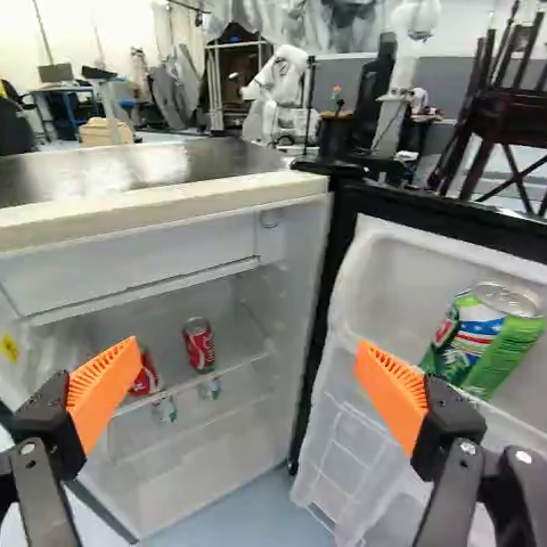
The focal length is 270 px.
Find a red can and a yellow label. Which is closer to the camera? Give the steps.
Red can: at (197, 331), depth: about 53.0 cm
Yellow label: at (9, 348), depth: about 30.6 cm
Depths: 30.6 < 53.0
Answer: yellow label
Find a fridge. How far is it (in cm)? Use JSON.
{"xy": [299, 270], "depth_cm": 44.2}
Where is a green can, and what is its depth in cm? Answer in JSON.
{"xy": [494, 321], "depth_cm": 22.0}
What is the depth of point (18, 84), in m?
5.09
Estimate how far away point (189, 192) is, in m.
0.28
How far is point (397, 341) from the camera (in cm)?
33.5
